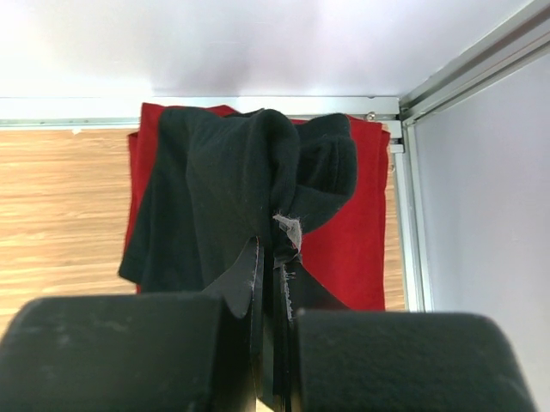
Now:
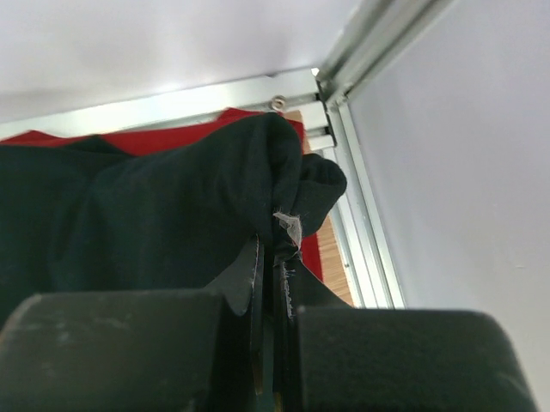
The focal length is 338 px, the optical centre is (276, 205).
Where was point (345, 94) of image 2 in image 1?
[416, 119]
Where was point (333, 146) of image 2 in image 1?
[402, 152]
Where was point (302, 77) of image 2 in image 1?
[390, 102]
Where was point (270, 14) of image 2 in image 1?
[391, 63]
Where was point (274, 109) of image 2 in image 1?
[366, 120]
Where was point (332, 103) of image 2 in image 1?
[404, 123]
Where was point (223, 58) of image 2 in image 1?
[348, 82]
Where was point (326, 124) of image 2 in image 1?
[400, 136]
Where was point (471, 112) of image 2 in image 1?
[503, 144]
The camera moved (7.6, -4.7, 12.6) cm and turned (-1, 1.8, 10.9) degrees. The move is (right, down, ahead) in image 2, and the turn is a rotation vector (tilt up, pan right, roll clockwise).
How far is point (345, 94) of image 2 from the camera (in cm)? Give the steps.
In image 1: (416, 119)
Lens distortion: small
Without the rotation = (416, 119) rotated by (1, -1.8, -10.9) degrees = (385, 90)
Shift in x = 385 - 345 = 40 px
Pixels from centre = 385 - 276 = 109 px
Depth = (focal length × move right - pixels from centre × move ahead) / shift = (338 × 7.6 - 109 × 12.6) / 40 = (2568.8 - 1373.4) / 40 = 1195.4 / 40 = 29.9 cm
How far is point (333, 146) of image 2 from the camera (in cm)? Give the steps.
In image 1: (402, 152)
Lens distortion: small
Without the rotation = (402, 152) rotated by (1, -1.8, -10.9) degrees = (378, 125)
Shift in x = 378 - 333 = 45 px
Pixels from centre = 378 - 276 = 102 px
Depth = (focal length × move right - pixels from centre × move ahead) / shift = (338 × 7.6 - 102 × 12.6) / 45 = (2568.8 - 1285.2) / 45 = 1283.6 / 45 = 28.5 cm
